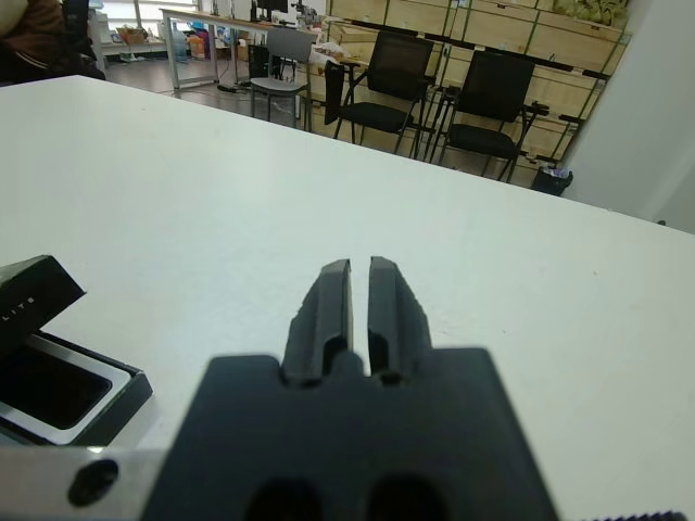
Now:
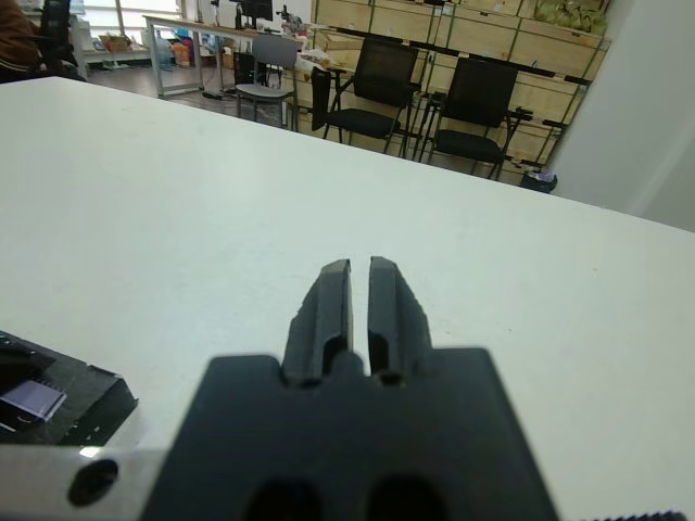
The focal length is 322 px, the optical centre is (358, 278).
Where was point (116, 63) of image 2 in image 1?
[133, 55]
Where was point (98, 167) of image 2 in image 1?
[119, 168]
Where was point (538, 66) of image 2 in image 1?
[555, 60]
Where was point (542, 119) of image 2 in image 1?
[558, 114]
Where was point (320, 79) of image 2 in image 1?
[334, 73]
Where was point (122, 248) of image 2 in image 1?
[142, 247]
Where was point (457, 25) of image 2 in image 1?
[474, 17]
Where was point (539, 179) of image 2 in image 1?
[553, 175]
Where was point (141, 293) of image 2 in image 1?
[161, 291]
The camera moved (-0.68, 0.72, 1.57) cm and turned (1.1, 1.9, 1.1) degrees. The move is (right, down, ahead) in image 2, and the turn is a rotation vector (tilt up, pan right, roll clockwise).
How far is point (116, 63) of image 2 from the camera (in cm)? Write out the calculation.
Match in image 1: (133, 55)
Lens distortion: small
Without the rotation = (133, 55) rotated by (-1.1, -1.9, -1.1) degrees = (116, 63)
Parallax in x = 116 - 116 = 0 px, too small to triangulate
Estimated depth ≈ 407.5 cm
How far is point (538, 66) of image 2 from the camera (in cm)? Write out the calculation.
Match in image 1: (555, 60)
Lens distortion: small
Without the rotation = (555, 60) rotated by (-1.1, -1.9, -1.1) degrees = (534, 69)
Parallax in x = 534 - 538 = -4 px, too small to triangulate
Estimated depth ≈ 239.4 cm
